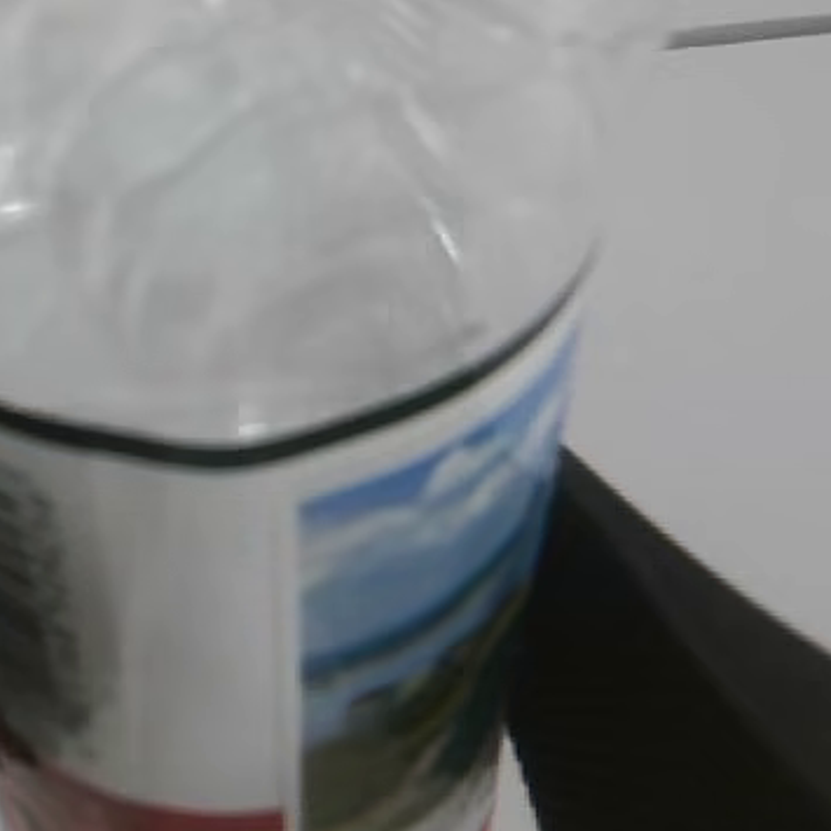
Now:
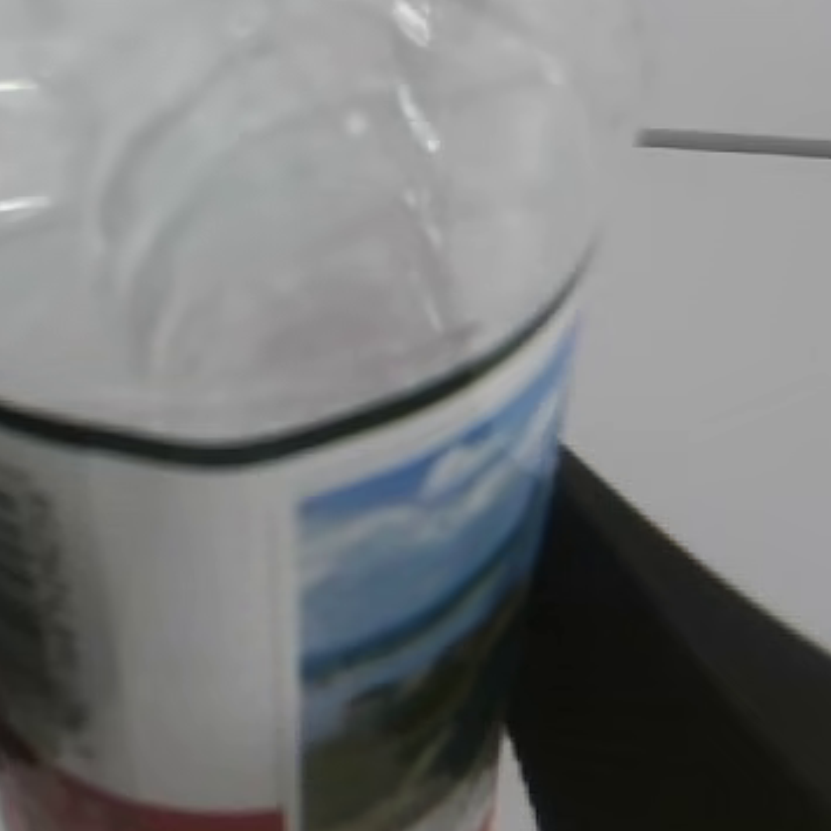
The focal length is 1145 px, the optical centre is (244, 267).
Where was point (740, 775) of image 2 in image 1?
on the gripper
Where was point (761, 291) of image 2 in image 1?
out of view
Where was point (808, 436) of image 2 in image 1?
out of view
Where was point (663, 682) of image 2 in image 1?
on the gripper
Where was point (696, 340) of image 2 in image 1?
[778, 251]
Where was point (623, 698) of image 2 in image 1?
on the gripper
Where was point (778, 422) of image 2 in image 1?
out of view
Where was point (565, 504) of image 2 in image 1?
on the gripper
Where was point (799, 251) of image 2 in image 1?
out of view
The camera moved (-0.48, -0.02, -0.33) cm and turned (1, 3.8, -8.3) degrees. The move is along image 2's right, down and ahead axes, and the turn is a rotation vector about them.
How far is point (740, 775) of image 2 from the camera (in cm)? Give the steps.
Match in image 1: it moves with the camera, so can't triangulate
Estimated depth ~ 6.6 cm
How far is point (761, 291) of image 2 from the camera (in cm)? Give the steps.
Match in image 1: out of view, so can't triangulate
Estimated depth ~ 34.6 cm
